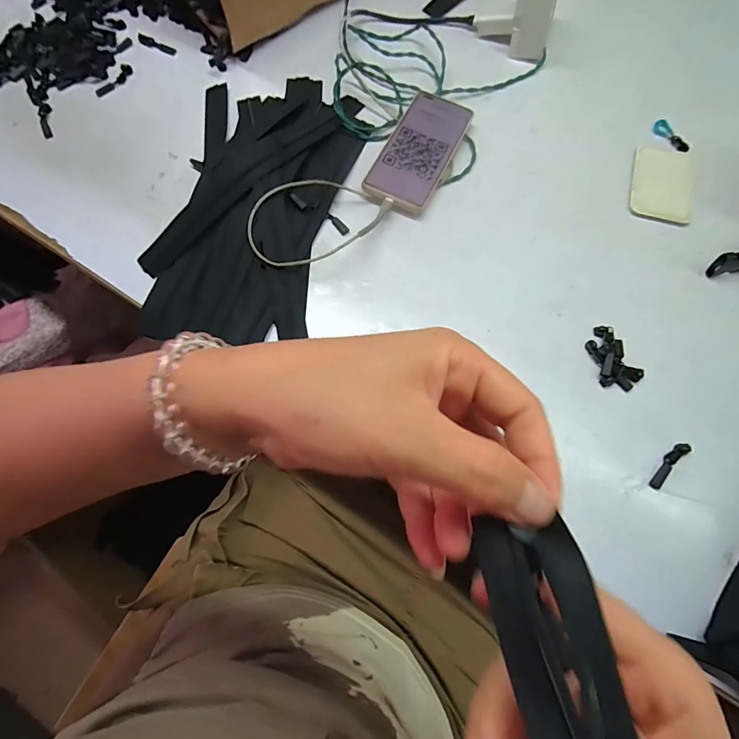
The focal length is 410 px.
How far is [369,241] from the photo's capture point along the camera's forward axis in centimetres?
45.9

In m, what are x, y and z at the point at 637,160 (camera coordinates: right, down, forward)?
(0.318, -0.249, 0.485)

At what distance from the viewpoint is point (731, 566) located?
13.77 inches

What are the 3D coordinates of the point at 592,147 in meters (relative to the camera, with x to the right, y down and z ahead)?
(0.266, -0.265, 0.487)

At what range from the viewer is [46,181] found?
47.9cm

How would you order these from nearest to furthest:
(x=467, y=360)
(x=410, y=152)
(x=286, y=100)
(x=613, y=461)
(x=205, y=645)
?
(x=467, y=360) → (x=205, y=645) → (x=613, y=461) → (x=410, y=152) → (x=286, y=100)

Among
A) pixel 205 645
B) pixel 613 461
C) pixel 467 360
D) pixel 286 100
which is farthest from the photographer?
pixel 286 100

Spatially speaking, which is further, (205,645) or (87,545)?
(87,545)

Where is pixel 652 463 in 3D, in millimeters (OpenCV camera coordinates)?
(262, 87, 378)

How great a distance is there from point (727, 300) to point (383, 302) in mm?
360

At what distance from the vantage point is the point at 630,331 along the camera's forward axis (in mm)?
415

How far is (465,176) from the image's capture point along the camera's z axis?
1.587 ft

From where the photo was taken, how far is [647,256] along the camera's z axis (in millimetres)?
448

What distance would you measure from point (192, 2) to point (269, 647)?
0.749m

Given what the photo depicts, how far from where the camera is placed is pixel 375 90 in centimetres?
52.2

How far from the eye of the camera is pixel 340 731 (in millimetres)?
258

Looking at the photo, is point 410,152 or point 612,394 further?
point 410,152

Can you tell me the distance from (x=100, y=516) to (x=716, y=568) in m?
1.101

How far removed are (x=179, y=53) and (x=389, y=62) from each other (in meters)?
0.283

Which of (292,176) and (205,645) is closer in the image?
(205,645)

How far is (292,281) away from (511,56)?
429 mm

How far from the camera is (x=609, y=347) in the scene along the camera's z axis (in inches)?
16.07

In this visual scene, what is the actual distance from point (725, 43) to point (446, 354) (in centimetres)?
70.6
